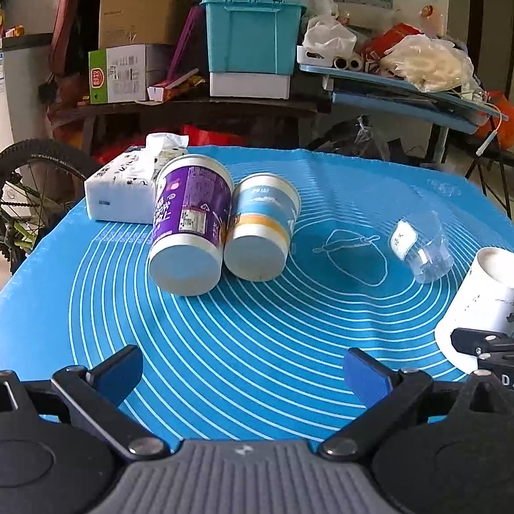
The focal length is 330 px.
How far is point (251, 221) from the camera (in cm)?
26.1
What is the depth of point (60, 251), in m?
0.308
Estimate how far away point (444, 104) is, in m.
0.939
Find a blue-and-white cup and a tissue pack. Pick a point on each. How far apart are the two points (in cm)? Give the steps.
Blue-and-white cup: pixel (262, 229), depth ≈ 25.3 cm
Tissue pack: pixel (130, 189), depth ≈ 32.5 cm
Difference in the image plane ≈ 14.4 cm
Depth difference = 32.5 − 25.3 = 7.2 cm
Distance = √(difference in the image plane² + depth difference²) = √(14.4² + 7.2²) = 16.1 cm
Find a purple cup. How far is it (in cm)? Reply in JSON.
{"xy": [190, 229], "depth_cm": 23.8}
